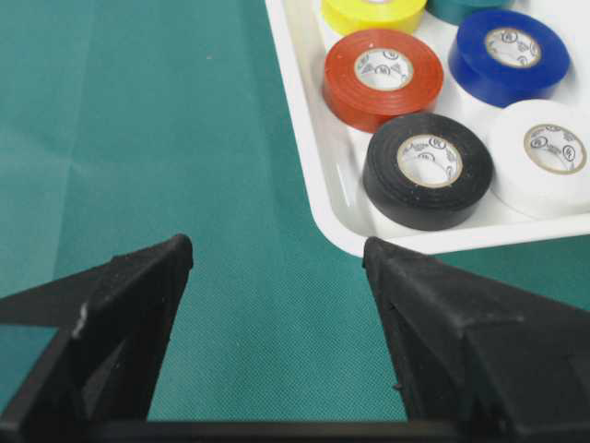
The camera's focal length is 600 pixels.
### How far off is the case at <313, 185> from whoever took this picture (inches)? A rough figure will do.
12 in

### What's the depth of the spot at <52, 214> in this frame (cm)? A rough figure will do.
33 cm

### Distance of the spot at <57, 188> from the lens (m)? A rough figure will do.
0.34 m

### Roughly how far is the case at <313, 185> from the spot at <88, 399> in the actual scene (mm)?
197 mm

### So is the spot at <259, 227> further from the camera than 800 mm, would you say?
Nope

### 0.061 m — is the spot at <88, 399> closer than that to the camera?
Nope

